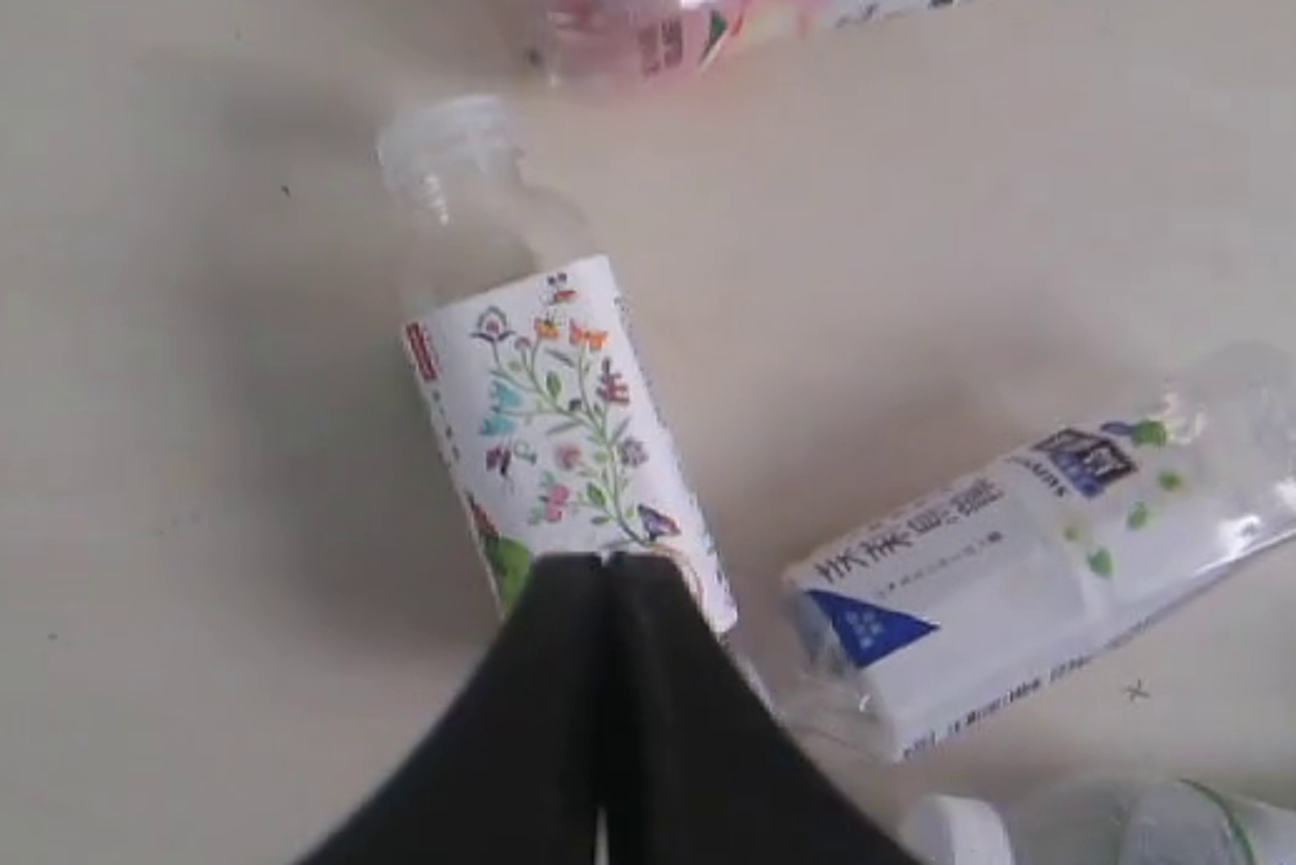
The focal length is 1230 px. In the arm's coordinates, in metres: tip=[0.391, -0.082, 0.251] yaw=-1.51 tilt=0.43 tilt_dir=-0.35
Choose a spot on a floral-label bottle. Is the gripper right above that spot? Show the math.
Floral-label bottle: at (545, 397)
Spot straight below the gripper: (465, 460)
Gap right in the image ≈ 0.020 m
Gap up in the image ≈ 0.017 m
Image right, in the arm's axes = (cos(yaw), sin(yaw)) = (cos(-1.51), sin(-1.51)) = (0.061, -0.998)
Image up, in the arm's axes = (-sin(yaw), cos(yaw)) = (0.998, 0.061)
Move = gap right × image right + gap up × image up = 0.020 × (0.061, -0.998) + 0.017 × (0.998, 0.061) = (0.018, -0.019) m
Target = tip + move = (0.391, -0.082) + (0.018, -0.019) = (0.409, -0.101) m
Distance to move = √(0.018² + (-0.019)²) = 0.026 m
Lined up (within 0.02 m)? 0.026 ≥ 0.02, so no
